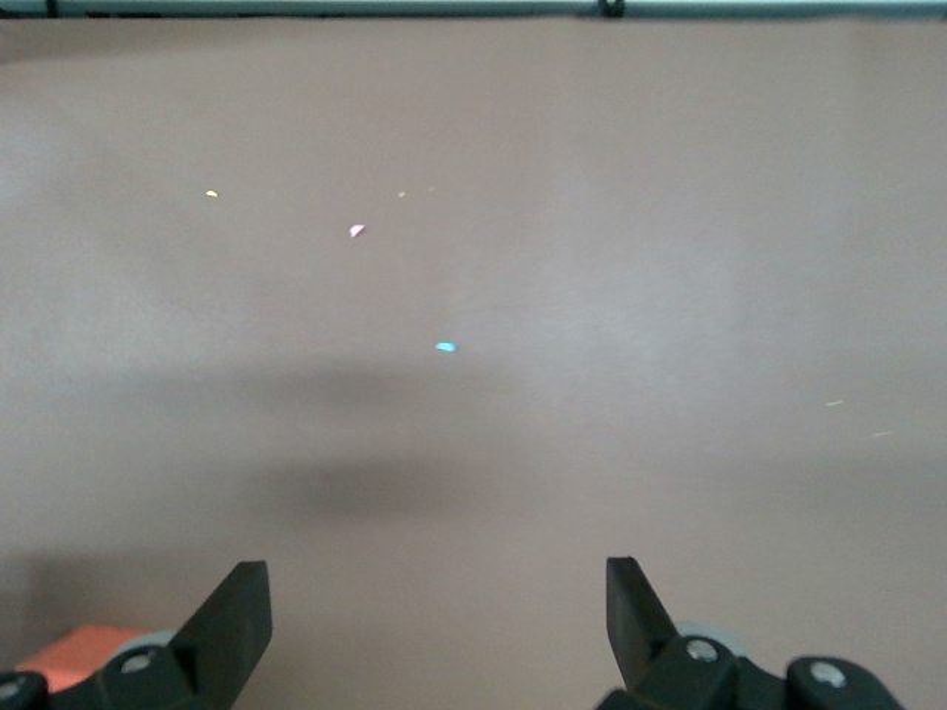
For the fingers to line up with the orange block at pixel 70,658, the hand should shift 10.3 inches to the left.
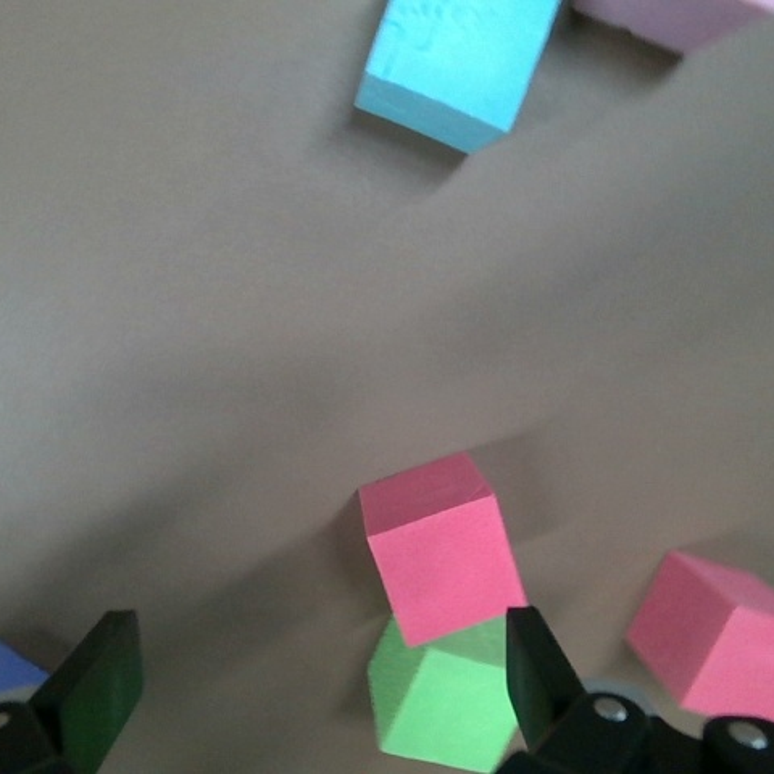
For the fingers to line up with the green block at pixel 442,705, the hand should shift 1.9 inches to the right.
